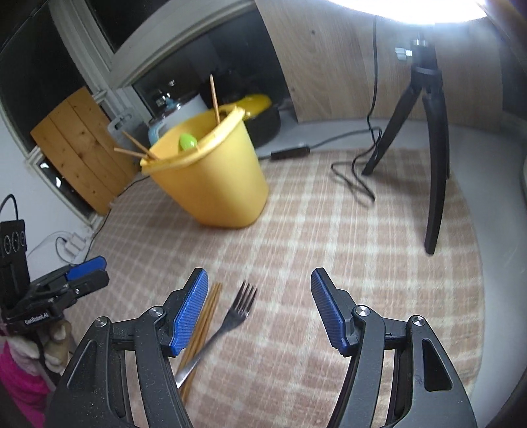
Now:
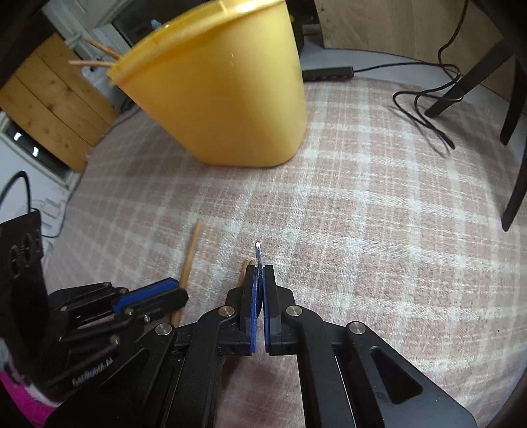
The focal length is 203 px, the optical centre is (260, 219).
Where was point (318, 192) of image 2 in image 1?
[266, 243]
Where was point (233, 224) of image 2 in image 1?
[216, 263]
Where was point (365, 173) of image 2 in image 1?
[298, 228]
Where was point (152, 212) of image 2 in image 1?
[166, 254]
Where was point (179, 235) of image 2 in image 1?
[183, 269]
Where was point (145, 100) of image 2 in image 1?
[165, 186]
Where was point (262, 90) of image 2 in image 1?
[226, 186]
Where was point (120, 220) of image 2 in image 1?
[142, 258]
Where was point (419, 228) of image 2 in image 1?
[332, 261]
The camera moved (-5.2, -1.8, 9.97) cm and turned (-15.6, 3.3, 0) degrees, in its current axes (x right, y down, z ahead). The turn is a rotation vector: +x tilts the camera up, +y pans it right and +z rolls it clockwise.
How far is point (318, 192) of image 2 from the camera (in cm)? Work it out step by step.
Match in image 1: (266, 243)
Lens distortion: small
With the camera's turn undone = (266, 243) rotated by (15.6, -3.3, 0) degrees = (254, 187)
Parallax in x = 254 - 318 = -64 px
Pixels from centre = 254 - 260 = -6 px
Depth = (focal length * move right - pixels from centre * move ahead) / parallax = (203 * (-5.2) - (-6) * 9.97) / (-64) = (-1055.6 - (-59.82)) / (-64) = -995.78 / (-64) = 15.6 cm
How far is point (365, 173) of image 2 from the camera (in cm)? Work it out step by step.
Match in image 1: (298, 228)
Lens distortion: too large to triangulate
Estimated depth ≈ 14.8 cm
